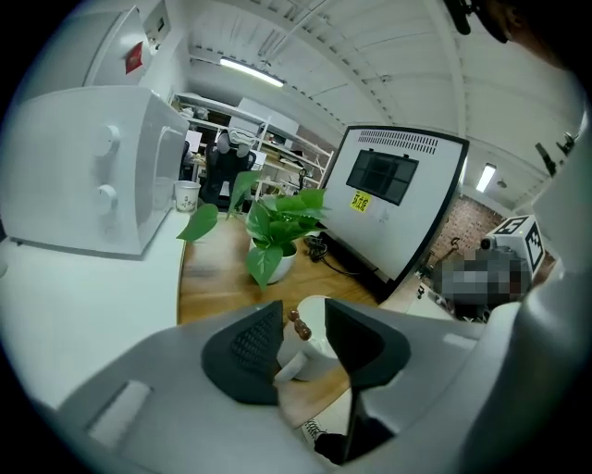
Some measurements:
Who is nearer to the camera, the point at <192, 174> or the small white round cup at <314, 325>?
The small white round cup at <314, 325> is closest.
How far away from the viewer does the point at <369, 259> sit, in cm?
Roughly 37.9 cm.
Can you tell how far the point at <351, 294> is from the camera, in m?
Depth: 0.347 m.
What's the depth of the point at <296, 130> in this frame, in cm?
That's 348.4 cm.
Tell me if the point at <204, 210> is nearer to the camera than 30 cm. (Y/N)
Y.
